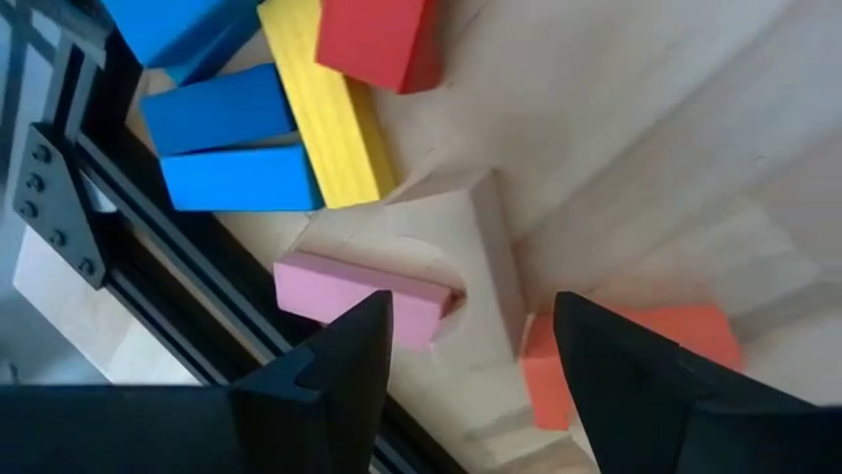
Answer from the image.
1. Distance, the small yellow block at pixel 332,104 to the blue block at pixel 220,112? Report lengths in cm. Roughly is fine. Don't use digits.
Five centimetres
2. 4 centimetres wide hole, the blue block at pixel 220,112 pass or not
Yep
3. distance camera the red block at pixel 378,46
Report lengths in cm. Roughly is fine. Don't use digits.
Twelve centimetres
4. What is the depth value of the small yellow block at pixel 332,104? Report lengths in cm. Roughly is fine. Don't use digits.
Fourteen centimetres
